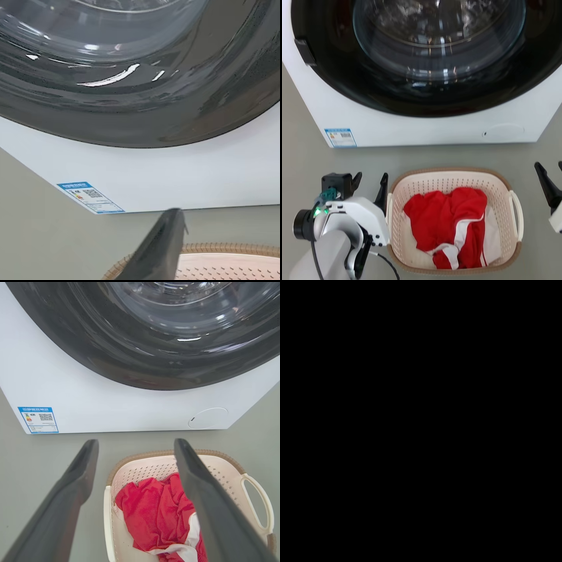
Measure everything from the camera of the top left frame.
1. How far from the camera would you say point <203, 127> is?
Approximately 37.1 centimeters.
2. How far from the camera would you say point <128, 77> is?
Approximately 39.8 centimeters.
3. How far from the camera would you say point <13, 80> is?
Approximately 45.3 centimeters.
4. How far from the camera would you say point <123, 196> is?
Approximately 55.6 centimeters.
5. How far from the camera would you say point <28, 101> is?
Approximately 45.9 centimeters.
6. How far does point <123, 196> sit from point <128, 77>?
Approximately 22.4 centimeters.
